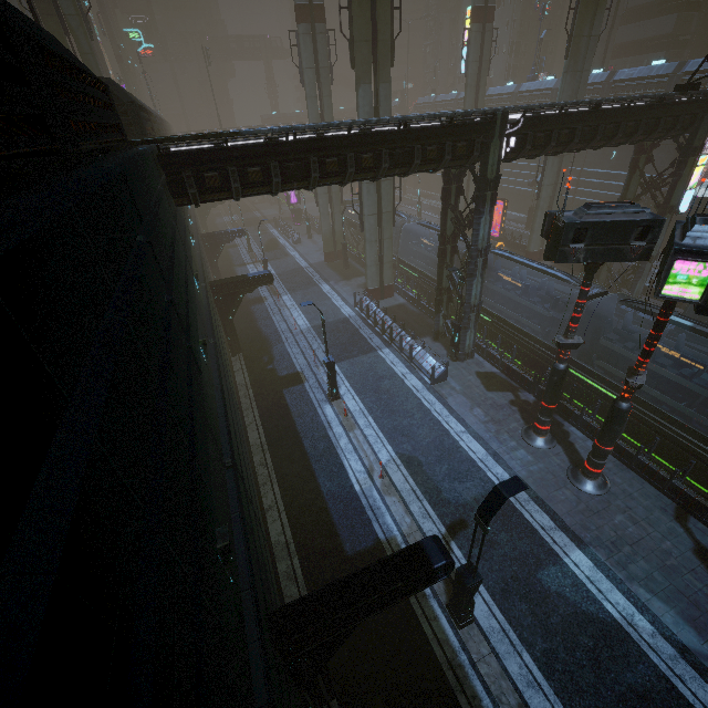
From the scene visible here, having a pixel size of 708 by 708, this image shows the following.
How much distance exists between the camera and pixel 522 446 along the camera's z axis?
15.2 m

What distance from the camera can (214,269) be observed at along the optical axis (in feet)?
102

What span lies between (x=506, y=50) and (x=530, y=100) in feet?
85.5

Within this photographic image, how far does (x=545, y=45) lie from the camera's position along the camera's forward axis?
197ft

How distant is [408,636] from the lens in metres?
9.97

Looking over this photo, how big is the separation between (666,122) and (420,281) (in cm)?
1549

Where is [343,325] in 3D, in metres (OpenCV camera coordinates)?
(-0.74, -2.00, 25.09)

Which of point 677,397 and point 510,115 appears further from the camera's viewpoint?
point 510,115

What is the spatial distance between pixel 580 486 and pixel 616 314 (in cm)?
1587

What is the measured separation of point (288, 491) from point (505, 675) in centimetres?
869

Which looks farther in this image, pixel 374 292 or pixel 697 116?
pixel 374 292

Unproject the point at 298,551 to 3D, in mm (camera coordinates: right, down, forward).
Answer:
(-1920, 6785, 12164)

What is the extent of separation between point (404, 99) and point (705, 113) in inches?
2455

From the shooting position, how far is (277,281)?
32969 mm

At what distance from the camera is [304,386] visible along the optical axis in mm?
19672

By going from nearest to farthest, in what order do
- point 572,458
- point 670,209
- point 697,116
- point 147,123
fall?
1. point 572,458
2. point 147,123
3. point 697,116
4. point 670,209

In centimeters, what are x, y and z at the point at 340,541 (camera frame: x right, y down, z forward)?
(-48, 654, 1234)

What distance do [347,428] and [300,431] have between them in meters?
2.27

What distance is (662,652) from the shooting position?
9.31 meters

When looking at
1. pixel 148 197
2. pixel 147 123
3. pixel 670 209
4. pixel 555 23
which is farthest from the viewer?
pixel 555 23

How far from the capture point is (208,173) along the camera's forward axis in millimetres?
11016

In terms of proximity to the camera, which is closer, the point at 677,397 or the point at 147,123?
the point at 677,397

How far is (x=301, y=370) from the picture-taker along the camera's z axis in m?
21.0
